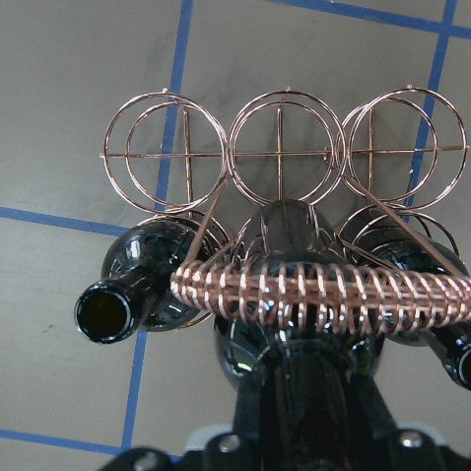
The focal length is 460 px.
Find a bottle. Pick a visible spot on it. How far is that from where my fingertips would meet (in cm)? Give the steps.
Where the fingertips would meet: at (306, 402), depth ~ 16.0 cm
Bottle: at (133, 298), depth ~ 20.0 cm
Ahead = object depth - fingertip depth = 20.0 - 16.0 = 4.0 cm
Right of the fingertips ~ -7.3 cm
Down from the fingertips ~ -3.1 cm
Total distance = sqrt(ahead**2 + right**2 + down**2) = sqrt(4.0**2 + (-7.3)**2 + (-3.1)**2) = 8.9 cm
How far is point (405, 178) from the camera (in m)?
0.440
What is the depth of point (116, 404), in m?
0.477
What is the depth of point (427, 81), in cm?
42.5
